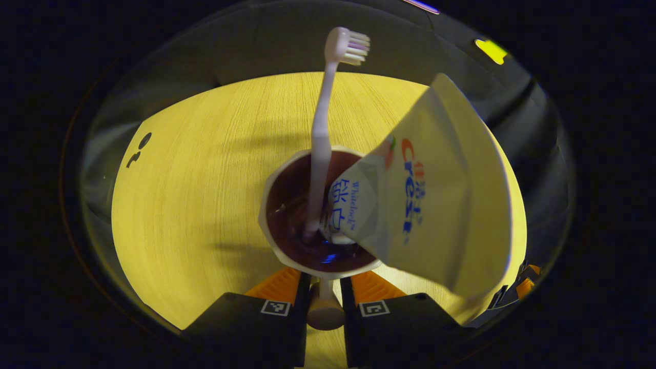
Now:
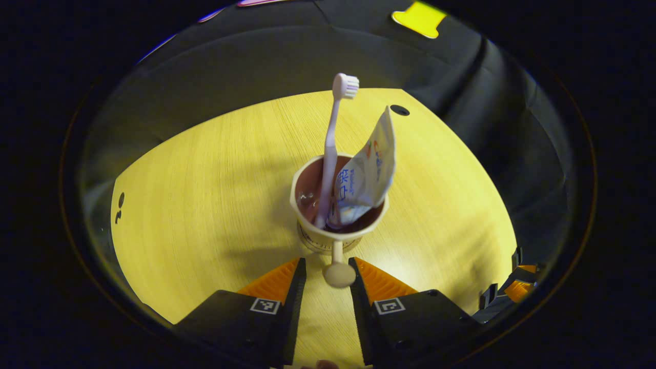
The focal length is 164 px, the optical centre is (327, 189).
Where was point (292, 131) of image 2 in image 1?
[388, 105]
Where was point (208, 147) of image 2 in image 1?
[289, 95]
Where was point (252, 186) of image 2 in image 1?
[355, 144]
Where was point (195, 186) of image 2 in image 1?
[269, 131]
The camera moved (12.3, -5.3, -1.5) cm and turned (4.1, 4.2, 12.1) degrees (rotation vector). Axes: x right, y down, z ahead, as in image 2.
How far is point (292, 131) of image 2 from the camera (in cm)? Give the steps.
Match in image 1: (388, 105)
Lens distortion: too large to triangulate
Depth by eye ~ 28.8 cm
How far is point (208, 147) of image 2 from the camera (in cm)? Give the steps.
Match in image 1: (289, 95)
Lens distortion: too large to triangulate
Depth by eye ~ 26.2 cm
